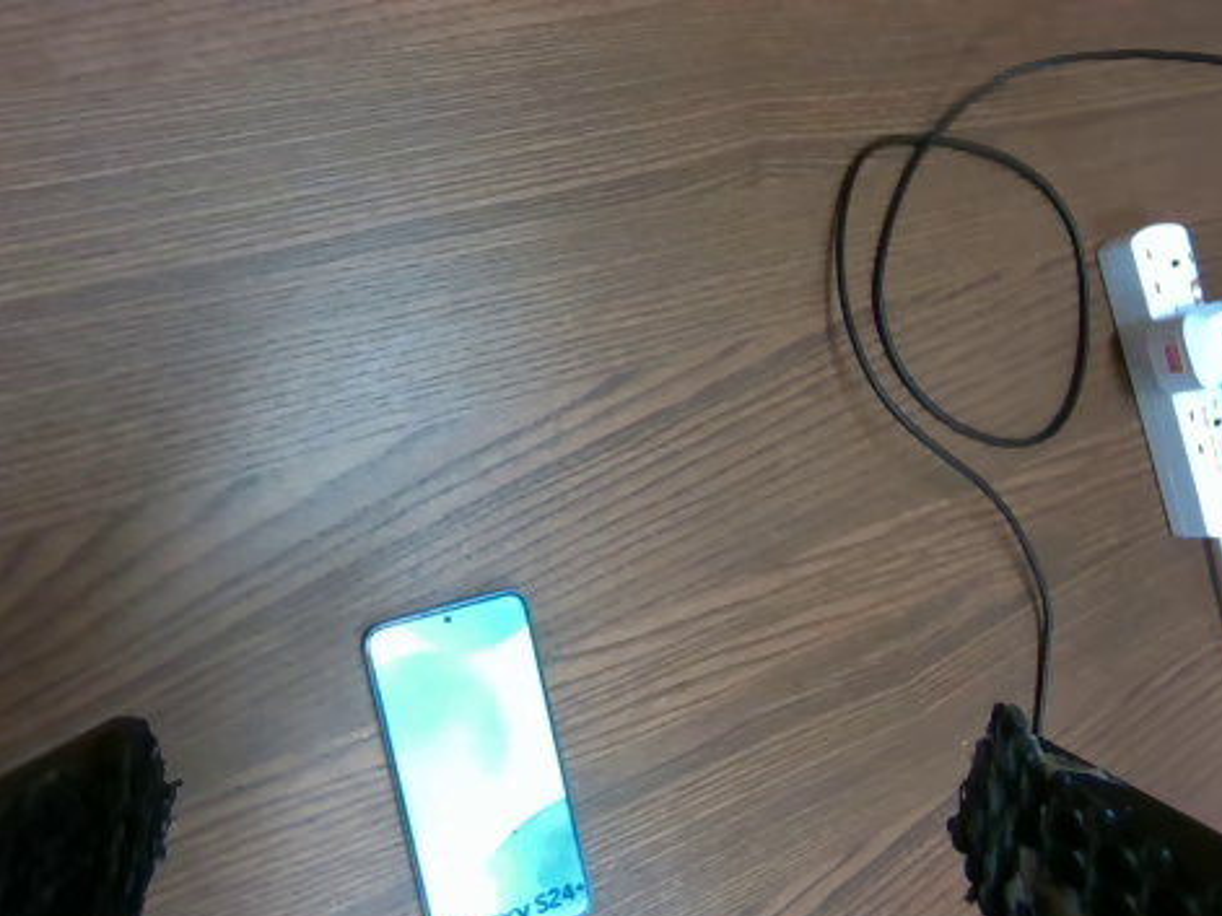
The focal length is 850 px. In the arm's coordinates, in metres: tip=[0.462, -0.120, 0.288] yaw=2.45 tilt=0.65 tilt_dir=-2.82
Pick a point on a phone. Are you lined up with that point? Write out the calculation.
Phone: at (450, 657)
Spot straight below the gripper: (325, 593)
Error right in the picture ~ 0.055 m
Error up in the picture ~ -0.029 m
Picture right, in the arm's axes = (cos(yaw), sin(yaw)) = (cos(2.45), sin(2.45)) = (-0.770, 0.638)
Picture up, in the arm's axes = (-sin(yaw), cos(yaw)) = (-0.638, -0.770)
Move = error right * picture right + error up * picture up = 0.055 * (-0.770, 0.638) + (-0.029) * (-0.638, -0.770) = (-0.024, 0.057) m
Target = tip + move = (0.462, -0.120) + (-0.024, 0.057) = (0.438, -0.063) m
Length of the move = sqrt((-0.024)**2 + 0.057**2) = 0.062 m
Lined up (within 0.02 m)? 0.062 >= 0.02, so no
